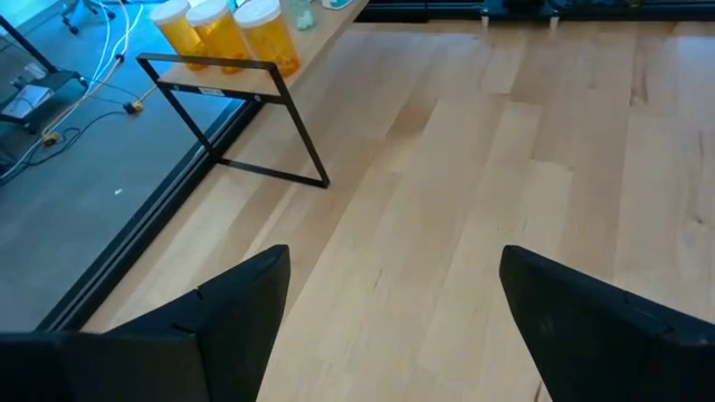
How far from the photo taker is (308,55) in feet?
1.311

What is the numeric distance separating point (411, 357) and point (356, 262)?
4.55 inches

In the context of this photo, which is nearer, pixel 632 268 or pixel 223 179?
pixel 632 268

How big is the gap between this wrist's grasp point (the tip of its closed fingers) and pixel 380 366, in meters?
0.256

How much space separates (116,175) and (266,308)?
8.070ft

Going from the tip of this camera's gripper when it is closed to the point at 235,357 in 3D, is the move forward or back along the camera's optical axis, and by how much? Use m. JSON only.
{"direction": "back", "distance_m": 0.035}

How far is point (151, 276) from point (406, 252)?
12.66 inches

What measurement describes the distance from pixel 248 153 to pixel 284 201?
5.04 inches

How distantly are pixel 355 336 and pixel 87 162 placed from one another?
260.4 cm

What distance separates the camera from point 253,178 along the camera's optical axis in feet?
1.704

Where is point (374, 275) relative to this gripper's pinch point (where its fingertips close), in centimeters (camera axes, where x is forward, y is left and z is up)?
(27.7, -0.5, -5.7)

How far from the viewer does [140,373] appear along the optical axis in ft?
0.157

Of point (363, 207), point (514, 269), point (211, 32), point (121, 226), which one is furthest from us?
point (121, 226)

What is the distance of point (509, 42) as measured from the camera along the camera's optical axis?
1.873ft

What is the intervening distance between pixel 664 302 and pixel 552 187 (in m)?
0.147

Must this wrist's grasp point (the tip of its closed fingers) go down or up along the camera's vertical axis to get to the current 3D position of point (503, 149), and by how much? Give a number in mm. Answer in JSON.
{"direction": "up", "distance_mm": 87}

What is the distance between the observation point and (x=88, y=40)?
11.192ft

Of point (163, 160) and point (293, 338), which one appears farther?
point (163, 160)

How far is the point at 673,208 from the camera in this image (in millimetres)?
354

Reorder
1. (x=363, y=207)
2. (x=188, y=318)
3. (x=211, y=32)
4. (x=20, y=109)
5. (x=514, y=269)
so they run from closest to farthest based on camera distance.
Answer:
(x=188, y=318) < (x=514, y=269) < (x=211, y=32) < (x=363, y=207) < (x=20, y=109)

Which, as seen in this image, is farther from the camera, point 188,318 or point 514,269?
point 514,269

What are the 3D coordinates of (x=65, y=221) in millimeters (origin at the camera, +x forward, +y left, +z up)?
(1964, 1625, -97)

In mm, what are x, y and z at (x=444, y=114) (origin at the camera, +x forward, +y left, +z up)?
(507, -117, 126)

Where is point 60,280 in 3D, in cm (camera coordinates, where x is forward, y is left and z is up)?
(170.2, 142.9, -36.6)

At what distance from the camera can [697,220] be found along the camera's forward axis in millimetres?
343

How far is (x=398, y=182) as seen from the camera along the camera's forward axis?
0.454m

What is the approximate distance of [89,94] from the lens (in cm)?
282.8
